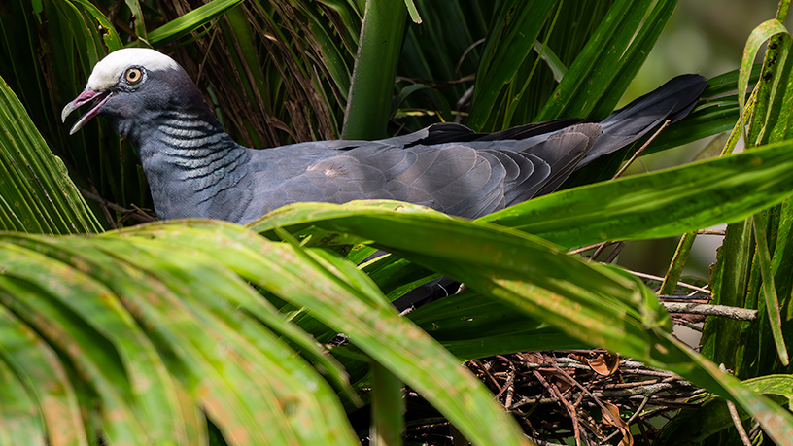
Between the nest near column 563, row 405 and the pigeon near column 344, row 164, the distance is 17.4 centimeters.
Of the pair the nest near column 563, row 405 and the pigeon near column 344, row 164, the one farther out is the pigeon.
The point at column 791, row 106 has a depth from the camera of 43.7 centimeters.
The point at column 66, row 287 lies at roughly 30.8 centimeters from the camera.
